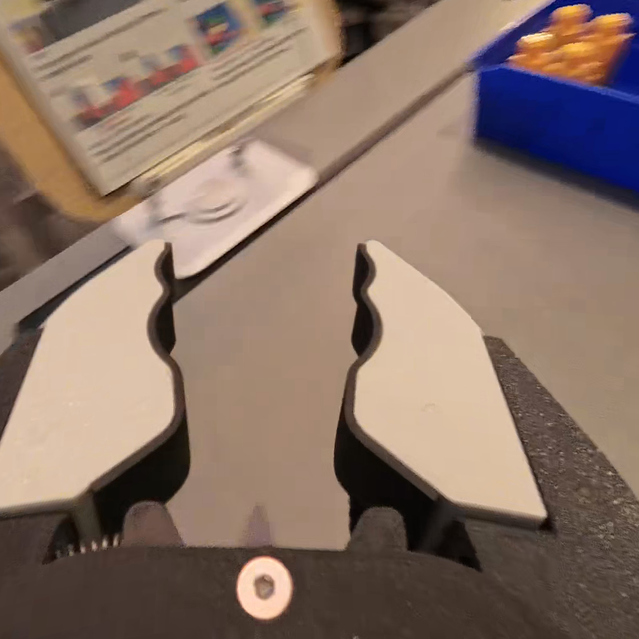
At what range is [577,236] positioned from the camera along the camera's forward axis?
0.476 meters

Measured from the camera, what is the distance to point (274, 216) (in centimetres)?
52.9

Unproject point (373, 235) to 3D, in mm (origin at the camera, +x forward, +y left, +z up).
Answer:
(499, -55, 99)

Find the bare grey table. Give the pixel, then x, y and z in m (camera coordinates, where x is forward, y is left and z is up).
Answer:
(488, 258), at (0.469, -0.164, 0.067)

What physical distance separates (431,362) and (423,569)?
0.132 feet

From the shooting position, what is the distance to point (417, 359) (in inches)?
3.54

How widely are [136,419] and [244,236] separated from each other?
0.452 metres

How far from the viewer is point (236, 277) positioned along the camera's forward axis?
1.573 ft

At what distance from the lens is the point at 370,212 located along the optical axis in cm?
51.9

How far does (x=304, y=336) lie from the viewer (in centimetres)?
43.4

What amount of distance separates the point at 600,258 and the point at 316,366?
292mm

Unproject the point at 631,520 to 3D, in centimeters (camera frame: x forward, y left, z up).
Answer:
(7.0, -4.1, -2.6)

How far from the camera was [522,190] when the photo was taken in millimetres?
518

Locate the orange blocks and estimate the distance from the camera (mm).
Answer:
(569,52), 493 mm

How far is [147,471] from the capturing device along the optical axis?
68 millimetres

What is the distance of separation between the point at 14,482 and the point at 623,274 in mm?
504
